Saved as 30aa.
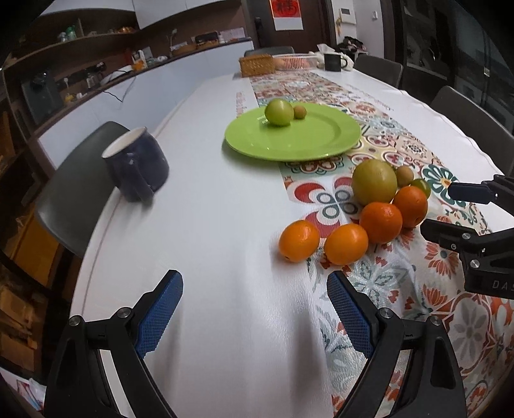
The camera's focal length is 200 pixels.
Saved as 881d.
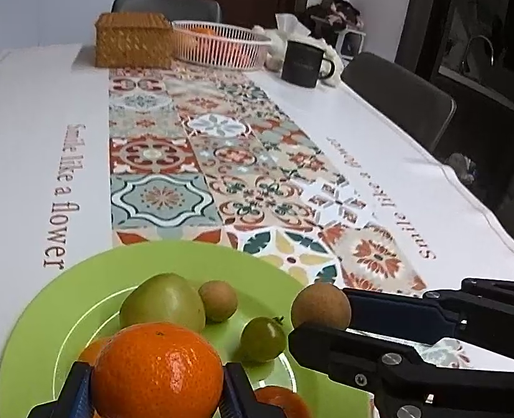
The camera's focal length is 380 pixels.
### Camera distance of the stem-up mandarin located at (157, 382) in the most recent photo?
8.4 centimeters

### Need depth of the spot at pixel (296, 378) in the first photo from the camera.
10.3 centimeters

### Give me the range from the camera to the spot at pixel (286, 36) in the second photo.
94.0 centimeters

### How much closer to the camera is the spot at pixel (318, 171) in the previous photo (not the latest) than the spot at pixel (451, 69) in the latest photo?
178.9 centimeters

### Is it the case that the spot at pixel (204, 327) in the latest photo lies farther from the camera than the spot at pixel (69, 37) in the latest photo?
No

